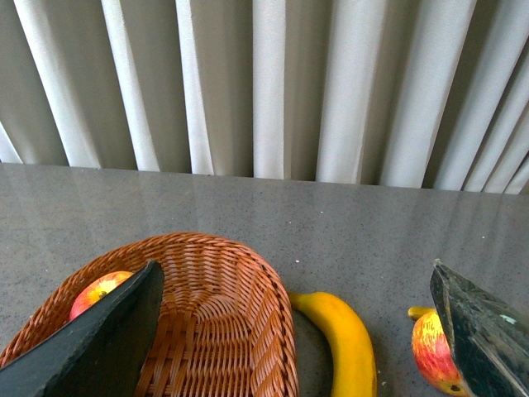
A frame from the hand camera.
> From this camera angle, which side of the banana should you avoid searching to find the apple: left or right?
Right
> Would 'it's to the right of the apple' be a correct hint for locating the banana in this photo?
Yes
